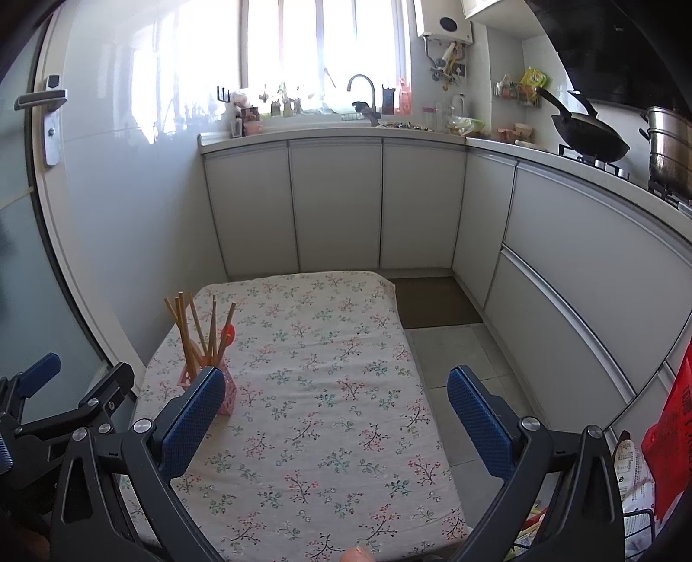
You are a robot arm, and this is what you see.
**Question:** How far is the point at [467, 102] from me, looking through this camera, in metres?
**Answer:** 1.201 m

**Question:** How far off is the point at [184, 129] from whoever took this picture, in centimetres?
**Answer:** 79.3 cm

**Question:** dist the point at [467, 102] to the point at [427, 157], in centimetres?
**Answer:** 74.2 cm

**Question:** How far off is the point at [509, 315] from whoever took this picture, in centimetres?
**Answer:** 83.7 cm

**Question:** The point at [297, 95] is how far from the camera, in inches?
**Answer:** 52.6 in

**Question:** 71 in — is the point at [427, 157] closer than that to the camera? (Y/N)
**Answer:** Y

